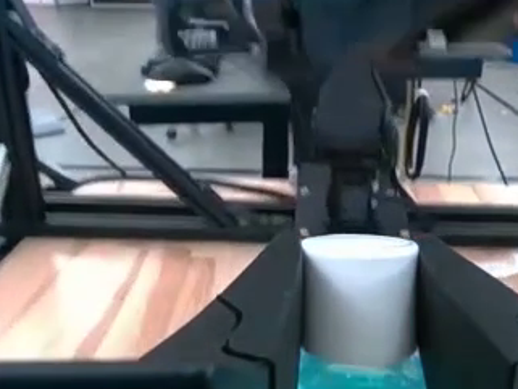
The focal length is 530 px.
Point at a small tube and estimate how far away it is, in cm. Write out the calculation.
Pixel: (362, 267)
Opposite edges: (359, 234), (359, 367)
Size in the image = 367 - 234 = 133 px
Real size ~ 2.3 cm
Distance = focal length * real size / size in the image = 530 * 2.3 / 133 = 9.2 cm
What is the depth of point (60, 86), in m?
0.502
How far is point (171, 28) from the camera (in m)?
0.174
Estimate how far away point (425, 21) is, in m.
0.161
